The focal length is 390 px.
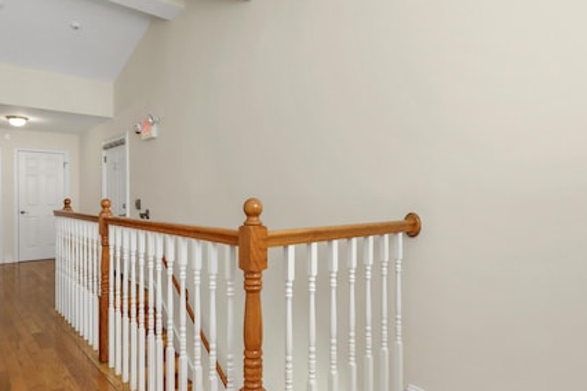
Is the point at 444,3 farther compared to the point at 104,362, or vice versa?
the point at 104,362

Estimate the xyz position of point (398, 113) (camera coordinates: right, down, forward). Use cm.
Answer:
(54, -43, 209)

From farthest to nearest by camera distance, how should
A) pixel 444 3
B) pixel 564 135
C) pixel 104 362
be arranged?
1. pixel 104 362
2. pixel 444 3
3. pixel 564 135

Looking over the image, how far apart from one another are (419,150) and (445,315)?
0.81 metres

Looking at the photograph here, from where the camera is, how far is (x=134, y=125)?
189 inches

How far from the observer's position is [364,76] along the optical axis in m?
2.25

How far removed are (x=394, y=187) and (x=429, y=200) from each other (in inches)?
7.8

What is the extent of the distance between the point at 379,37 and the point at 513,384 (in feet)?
5.89

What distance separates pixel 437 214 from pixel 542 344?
668mm

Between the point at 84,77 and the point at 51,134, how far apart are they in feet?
5.98

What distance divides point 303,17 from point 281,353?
2.38m

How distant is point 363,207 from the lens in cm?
224

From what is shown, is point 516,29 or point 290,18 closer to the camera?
point 516,29

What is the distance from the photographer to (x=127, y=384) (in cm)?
215

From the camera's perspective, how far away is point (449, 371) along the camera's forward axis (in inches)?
74.0

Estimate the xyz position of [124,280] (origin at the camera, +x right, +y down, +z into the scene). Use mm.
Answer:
(-984, 491, 2155)

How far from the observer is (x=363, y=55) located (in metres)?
2.26

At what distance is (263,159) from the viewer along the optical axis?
116 inches

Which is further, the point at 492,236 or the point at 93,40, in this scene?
the point at 93,40

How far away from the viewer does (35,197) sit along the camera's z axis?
610 centimetres

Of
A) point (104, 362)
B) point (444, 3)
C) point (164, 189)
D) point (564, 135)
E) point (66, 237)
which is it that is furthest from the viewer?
point (164, 189)

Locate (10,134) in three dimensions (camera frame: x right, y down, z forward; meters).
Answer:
(-4.55, -0.98, 5.83)

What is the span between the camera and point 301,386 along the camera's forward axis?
2.77m
